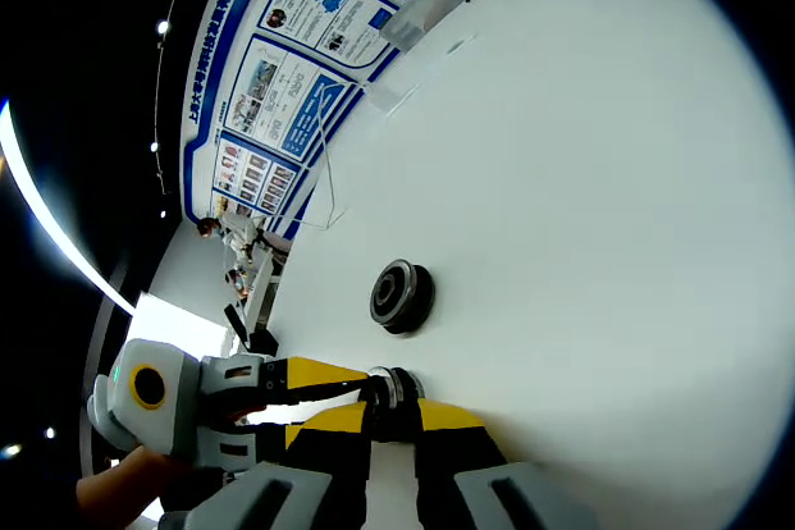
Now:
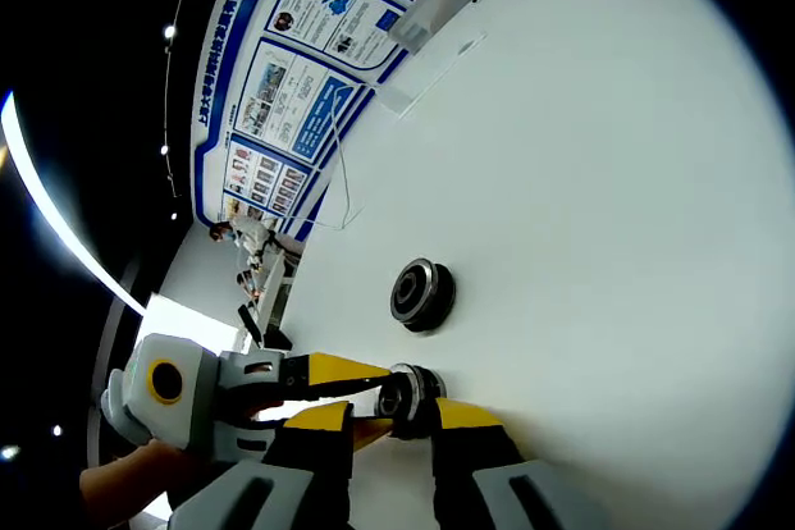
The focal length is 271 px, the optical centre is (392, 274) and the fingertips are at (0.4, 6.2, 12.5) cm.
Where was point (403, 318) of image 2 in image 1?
[382, 320]
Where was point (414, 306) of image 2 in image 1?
[392, 308]
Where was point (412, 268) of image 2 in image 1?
[391, 269]
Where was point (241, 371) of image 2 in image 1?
[222, 376]
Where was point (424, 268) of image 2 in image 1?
[403, 269]
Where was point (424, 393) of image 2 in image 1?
[403, 396]
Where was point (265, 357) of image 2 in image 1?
[245, 362]
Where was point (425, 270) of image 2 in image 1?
[404, 272]
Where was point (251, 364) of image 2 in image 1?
[231, 368]
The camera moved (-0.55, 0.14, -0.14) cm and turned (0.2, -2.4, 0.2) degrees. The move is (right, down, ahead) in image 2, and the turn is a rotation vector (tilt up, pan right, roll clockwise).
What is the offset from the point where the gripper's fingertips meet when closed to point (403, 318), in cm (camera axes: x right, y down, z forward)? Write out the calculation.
Same point in image 1: (382, 320)
Lens distortion: small
With the camera's turn undone = (382, 320) rotated by (-0.2, 2.4, -0.2) degrees = (394, 321)
Parallax in x = 394 - 403 = -9 px, too small to triangulate
Depth ~ 15.5 cm
Right of the camera = (x - centre x) * depth / focal length = (403 - 392) * 15.5 / 271 = 0.6 cm
Down from the camera = (y - centre y) * depth / focal length = (318 - 274) * 15.5 / 271 = 2.5 cm
From the fingertips = (right, down, depth) - fingertips = (0.6, 2.5, 15.5) - (0.4, 6.2, 12.5) = (0.2, -3.7, 3.0) cm
Between the fingers? no
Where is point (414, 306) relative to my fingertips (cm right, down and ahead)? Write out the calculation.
Same point in image 1: (392, 308)
Lens distortion: too large to triangulate
Depth ~ 15.1 cm
Right of the camera = (x - centre x) * depth / focal length = (414 - 392) * 15.1 / 271 = 1.2 cm
Down from the camera = (y - centre y) * depth / focal length = (306 - 274) * 15.1 / 271 = 1.8 cm
From the fingertips = (right, down, depth) - fingertips = (1.2, 1.8, 15.1) - (0.4, 6.2, 12.5) = (0.8, -4.4, 2.6) cm
Between the fingers? no
